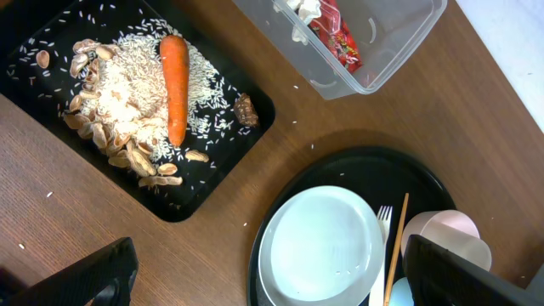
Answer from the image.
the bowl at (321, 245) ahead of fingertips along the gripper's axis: 22 centimeters
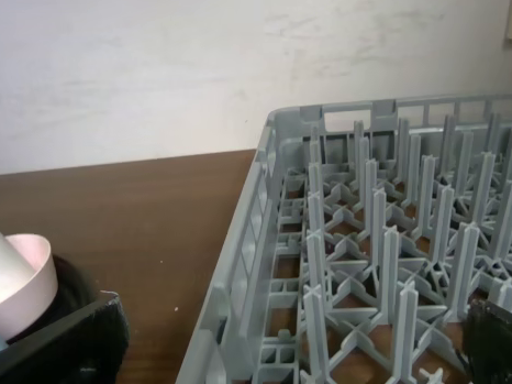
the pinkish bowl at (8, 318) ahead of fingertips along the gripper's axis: 14 centimeters
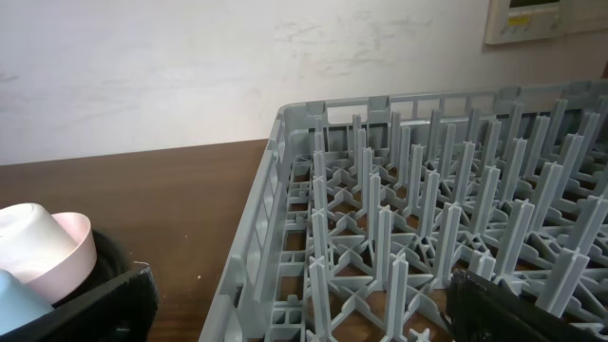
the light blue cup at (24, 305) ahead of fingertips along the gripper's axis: 9 centimeters
